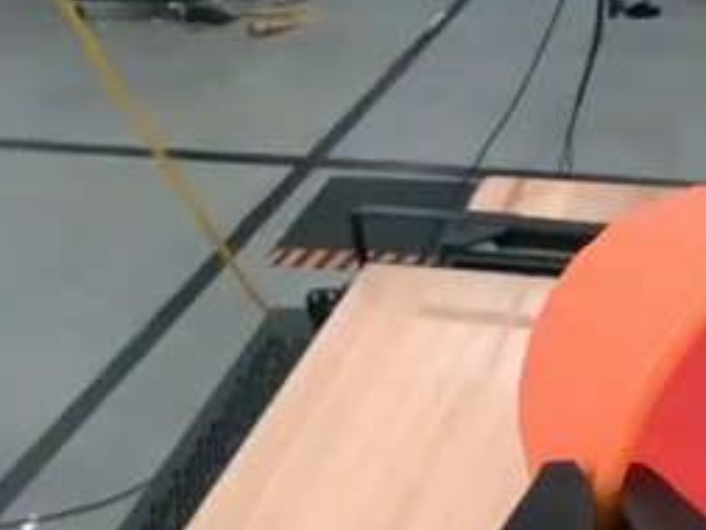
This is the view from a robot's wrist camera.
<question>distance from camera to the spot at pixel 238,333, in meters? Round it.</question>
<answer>2.16 meters</answer>
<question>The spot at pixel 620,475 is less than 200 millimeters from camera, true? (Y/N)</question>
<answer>Y</answer>
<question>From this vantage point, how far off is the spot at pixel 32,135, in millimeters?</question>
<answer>3386 millimeters</answer>
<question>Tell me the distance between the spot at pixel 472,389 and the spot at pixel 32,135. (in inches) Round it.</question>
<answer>126 inches</answer>
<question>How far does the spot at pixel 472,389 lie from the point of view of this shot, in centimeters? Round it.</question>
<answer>44 centimeters</answer>
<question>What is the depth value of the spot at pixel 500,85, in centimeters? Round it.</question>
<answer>319 centimeters</answer>
